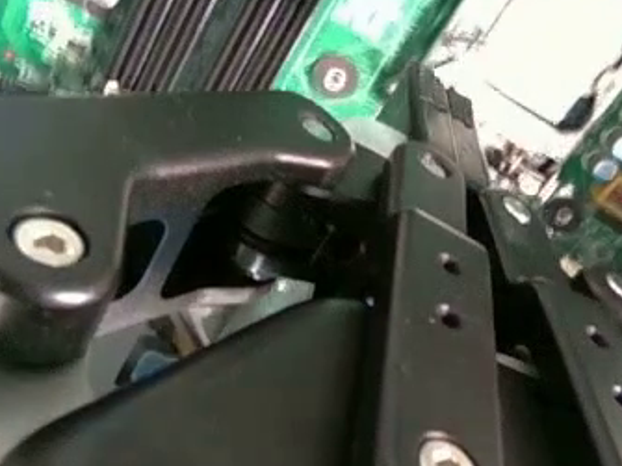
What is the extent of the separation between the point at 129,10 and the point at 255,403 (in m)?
0.132

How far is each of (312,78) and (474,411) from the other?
13.0 centimetres

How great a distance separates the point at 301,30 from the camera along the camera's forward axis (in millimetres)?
180

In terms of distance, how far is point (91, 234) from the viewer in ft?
0.264

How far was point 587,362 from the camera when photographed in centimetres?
9.2

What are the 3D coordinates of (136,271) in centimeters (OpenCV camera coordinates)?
(-2.4, 0.6, 10.4)

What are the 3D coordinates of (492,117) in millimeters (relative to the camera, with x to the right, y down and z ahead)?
(46, -29, 187)

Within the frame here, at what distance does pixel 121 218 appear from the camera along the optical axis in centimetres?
8.5

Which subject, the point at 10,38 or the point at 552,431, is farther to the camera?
the point at 10,38

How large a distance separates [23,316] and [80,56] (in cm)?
13.2

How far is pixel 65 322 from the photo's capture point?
7.4cm

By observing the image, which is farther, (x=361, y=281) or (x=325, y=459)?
(x=361, y=281)

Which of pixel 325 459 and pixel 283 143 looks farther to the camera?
pixel 283 143

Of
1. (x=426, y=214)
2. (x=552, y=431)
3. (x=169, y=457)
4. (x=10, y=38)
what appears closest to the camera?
(x=169, y=457)

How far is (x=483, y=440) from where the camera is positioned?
0.073 meters

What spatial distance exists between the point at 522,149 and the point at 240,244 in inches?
3.97

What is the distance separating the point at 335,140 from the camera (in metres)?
0.124

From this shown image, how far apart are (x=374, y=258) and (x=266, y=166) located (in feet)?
0.068

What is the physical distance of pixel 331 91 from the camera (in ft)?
0.633

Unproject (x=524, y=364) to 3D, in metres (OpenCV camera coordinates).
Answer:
(0.030, 0.018, 0.100)

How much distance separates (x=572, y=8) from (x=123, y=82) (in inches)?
4.31

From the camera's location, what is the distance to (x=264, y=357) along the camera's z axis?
80 millimetres

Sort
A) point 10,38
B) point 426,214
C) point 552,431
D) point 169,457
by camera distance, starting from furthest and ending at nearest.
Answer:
point 10,38
point 426,214
point 552,431
point 169,457
